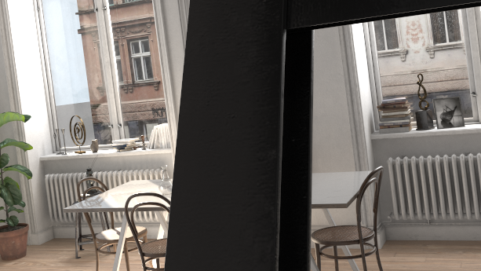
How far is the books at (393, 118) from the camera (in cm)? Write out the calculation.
Edge pixels: (379, 119), (411, 117)
Actual size ~ 27.9 cm
Size in pixels = sqrt((411 - 379)**2 + (119 - 117)**2) = 32 px
Focal length ~ 700 px
Depth = focal length * actual size / size in pixels = 700 * 27.9 / 32 = 610.3 cm
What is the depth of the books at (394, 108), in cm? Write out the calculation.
Edge pixels: (377, 108), (410, 108)
Actual size ~ 29.0 cm
Size in pixels = 410 - 377 = 33 px
Depth = focal length * actual size / size in pixels = 700 * 29.0 / 33 = 615.2 cm
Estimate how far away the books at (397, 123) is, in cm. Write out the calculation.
Edge pixels: (379, 124), (411, 123)
Actual size ~ 28.4 cm
Size in pixels = sqrt((411 - 379)**2 + (124 - 123)**2) = 32 px
Depth = focal length * actual size / size in pixels = 700 * 28.4 / 32 = 621.2 cm
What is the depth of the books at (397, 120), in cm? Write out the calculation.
Edge pixels: (379, 121), (411, 120)
Actual size ~ 28.3 cm
Size in pixels = sqrt((411 - 379)**2 + (121 - 120)**2) = 32 px
Depth = focal length * actual size / size in pixels = 700 * 28.3 / 32 = 619.1 cm
